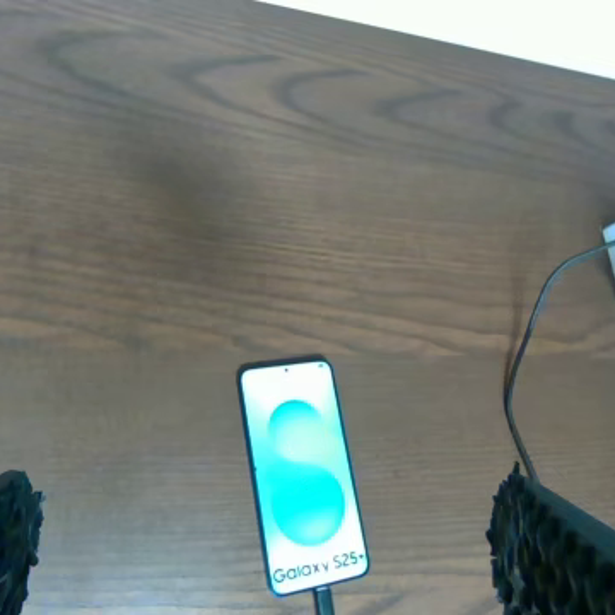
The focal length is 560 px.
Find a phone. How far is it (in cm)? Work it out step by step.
Position in the image: (298, 455)
Edge pixels: (253, 481), (350, 465)
Span in pixels = sqrt((350 - 253)^2 + (481 - 465)^2) = 98 px
True span ≈ 7.4 cm
Distance from the camera = focal length * true span / span in pixels = 560 * 7.4 / 98 = 42.3 cm
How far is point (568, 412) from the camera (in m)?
0.497
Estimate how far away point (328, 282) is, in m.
0.464
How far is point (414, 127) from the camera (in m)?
0.548
